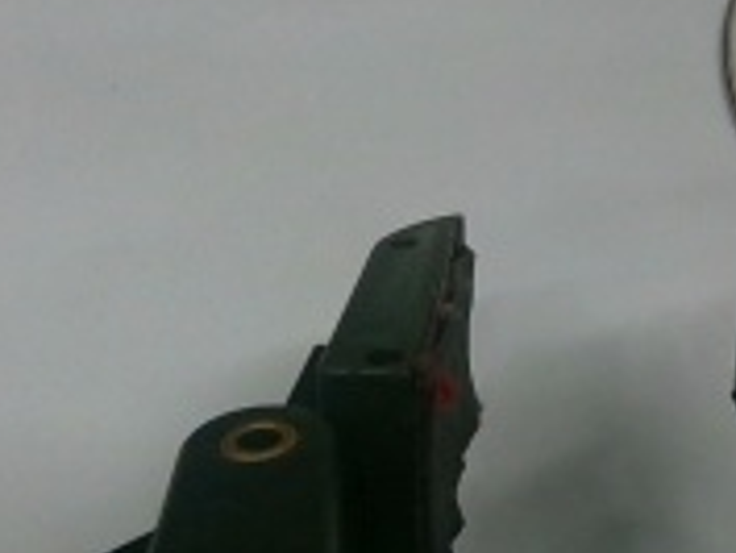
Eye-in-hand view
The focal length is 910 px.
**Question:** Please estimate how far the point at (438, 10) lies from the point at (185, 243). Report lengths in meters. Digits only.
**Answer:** 0.072

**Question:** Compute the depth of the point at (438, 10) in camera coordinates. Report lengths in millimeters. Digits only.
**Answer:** 184

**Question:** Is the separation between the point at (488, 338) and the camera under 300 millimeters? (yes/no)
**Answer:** yes

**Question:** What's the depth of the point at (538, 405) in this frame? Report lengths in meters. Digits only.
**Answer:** 0.127

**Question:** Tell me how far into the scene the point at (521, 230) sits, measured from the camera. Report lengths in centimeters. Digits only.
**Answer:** 14.7

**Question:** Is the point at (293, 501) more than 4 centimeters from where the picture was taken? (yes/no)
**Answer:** yes

